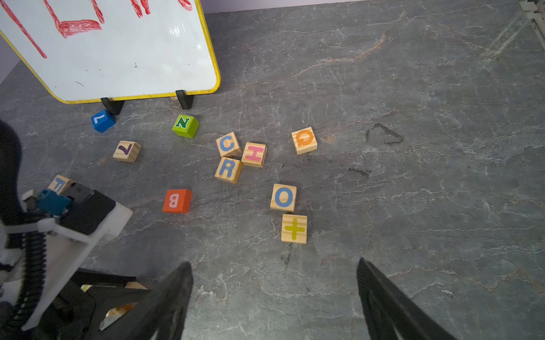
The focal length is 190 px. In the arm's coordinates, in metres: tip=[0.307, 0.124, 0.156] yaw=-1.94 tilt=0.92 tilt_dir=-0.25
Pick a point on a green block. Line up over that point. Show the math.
Green block: at (186, 125)
Going straight down, the gripper lands at: (293, 268)
Error right in the picture: about -0.161 m
Error up in the picture: about 0.190 m
Picture right, in the arm's axes = (cos(yaw), sin(yaw)) = (cos(-1.94), sin(-1.94)) = (-0.361, -0.933)
Picture up, in the arm's axes = (-sin(yaw), cos(yaw)) = (0.933, -0.361)
Move = error right * picture right + error up * picture up = -0.161 * (-0.361, -0.933) + 0.190 * (0.933, -0.361) = (0.235, 0.082) m
New position = tip + move = (0.307, 0.124) + (0.235, 0.082) = (0.542, 0.206) m
Distance to move = sqrt(0.235^2 + 0.082^2) = 0.249 m
Lined up before the move (within 0.02 m)? 0.249 >= 0.02, so no
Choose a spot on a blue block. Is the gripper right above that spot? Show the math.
Blue block: at (103, 121)
Going straight down, the gripper lands at: (293, 268)
Error right in the picture: about -0.331 m
Error up in the picture: about 0.219 m
Picture right, in the arm's axes = (cos(yaw), sin(yaw)) = (cos(-1.94), sin(-1.94)) = (-0.361, -0.933)
Picture up, in the arm's axes = (-sin(yaw), cos(yaw)) = (0.933, -0.361)
Move = error right * picture right + error up * picture up = -0.331 * (-0.361, -0.933) + 0.219 * (0.933, -0.361) = (0.324, 0.230) m
New position = tip + move = (0.307, 0.124) + (0.324, 0.230) = (0.631, 0.354) m
Distance to move = sqrt(0.324^2 + 0.230^2) = 0.397 m
Lined up (within 0.02 m)? 0.397 >= 0.02, so no
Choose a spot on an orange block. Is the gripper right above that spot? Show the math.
Orange block: at (178, 197)
Going straight down, the gripper lands at: (293, 268)
Error right in the picture: about -0.153 m
Error up in the picture: about 0.081 m
Picture right, in the arm's axes = (cos(yaw), sin(yaw)) = (cos(-1.94), sin(-1.94)) = (-0.361, -0.933)
Picture up, in the arm's axes = (-sin(yaw), cos(yaw)) = (0.933, -0.361)
Move = error right * picture right + error up * picture up = -0.153 * (-0.361, -0.933) + 0.081 * (0.933, -0.361) = (0.131, 0.114) m
New position = tip + move = (0.307, 0.124) + (0.131, 0.114) = (0.438, 0.238) m
Distance to move = sqrt(0.131^2 + 0.114^2) = 0.174 m
Lined up (within 0.02 m)? 0.174 >= 0.02, so no
